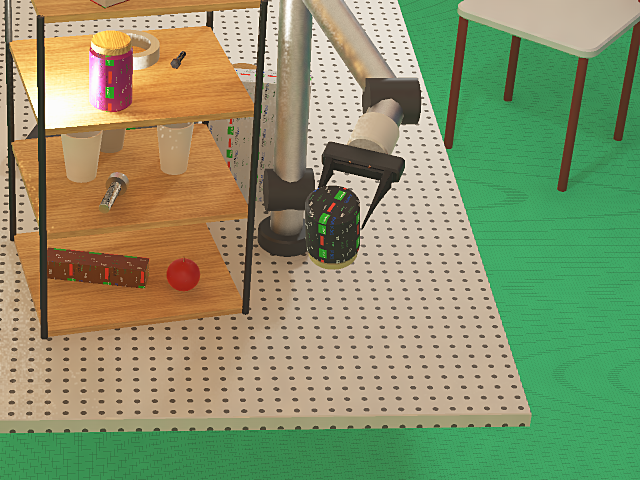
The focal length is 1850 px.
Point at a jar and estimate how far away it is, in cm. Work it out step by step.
Location: (332, 227)
Opposite edges: (332, 185), (332, 269)
Apparent size = 269 - 185 = 84 px
Real size ~ 13.6 cm
Depth = focal length * real size / apparent size = 1850 * 13.6 / 84 = 299.5 cm
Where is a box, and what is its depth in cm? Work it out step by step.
Location: (97, 268)
Opposite edges: (95, 282), (98, 253)
Apparent size = sqrt((98 - 95)**2 + (282 - 253)**2) = 29 px
Real size ~ 5.3 cm
Depth = focal length * real size / apparent size = 1850 * 5.3 / 29 = 338.1 cm
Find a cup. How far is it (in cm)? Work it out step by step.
Location: (81, 155)
Opposite edges: (64, 159), (98, 156)
Apparent size = sqrt((98 - 64)**2 + (159 - 156)**2) = 34 px
Real size ~ 5.9 cm
Depth = focal length * real size / apparent size = 1850 * 5.9 / 34 = 321.0 cm
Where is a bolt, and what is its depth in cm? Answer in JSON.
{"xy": [113, 190], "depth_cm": 316.7}
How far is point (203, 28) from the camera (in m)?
3.321
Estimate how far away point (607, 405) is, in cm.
449.7
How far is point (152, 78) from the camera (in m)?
3.149
